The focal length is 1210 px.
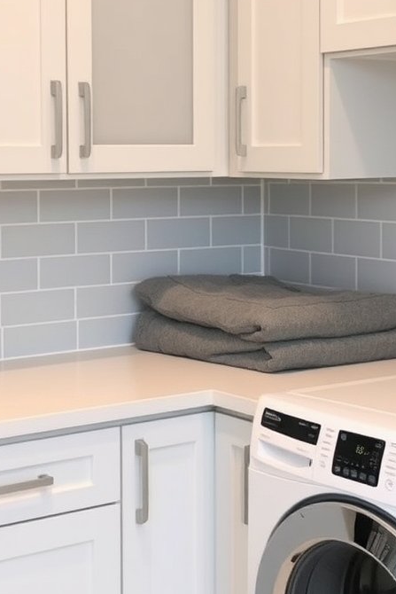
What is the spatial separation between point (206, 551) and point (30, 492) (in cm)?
46

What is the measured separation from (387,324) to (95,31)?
0.98 metres

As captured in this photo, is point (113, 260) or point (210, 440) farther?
point (113, 260)

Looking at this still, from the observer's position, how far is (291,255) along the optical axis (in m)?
3.43

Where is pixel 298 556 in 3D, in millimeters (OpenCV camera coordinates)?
(187, 478, 2265)

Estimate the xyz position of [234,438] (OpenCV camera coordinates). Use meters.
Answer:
(0.08, 0.30, 2.58)

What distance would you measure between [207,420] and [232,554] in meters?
0.29

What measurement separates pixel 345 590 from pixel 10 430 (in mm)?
702

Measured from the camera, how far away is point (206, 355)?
2.91 meters

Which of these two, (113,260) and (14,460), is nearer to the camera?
(14,460)

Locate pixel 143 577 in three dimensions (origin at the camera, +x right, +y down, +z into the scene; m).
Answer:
(-0.11, 0.59, 2.58)

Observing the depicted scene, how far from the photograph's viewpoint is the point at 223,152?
9.94 feet

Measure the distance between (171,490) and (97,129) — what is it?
2.76 feet

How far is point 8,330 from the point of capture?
3016 mm

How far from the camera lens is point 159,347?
3.06 meters

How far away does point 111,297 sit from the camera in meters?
3.18

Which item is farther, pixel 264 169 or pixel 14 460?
pixel 264 169

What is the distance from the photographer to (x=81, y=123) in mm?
2755

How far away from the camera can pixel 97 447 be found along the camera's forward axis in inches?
97.8

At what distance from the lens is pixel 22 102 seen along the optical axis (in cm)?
267

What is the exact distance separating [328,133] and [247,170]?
28 cm
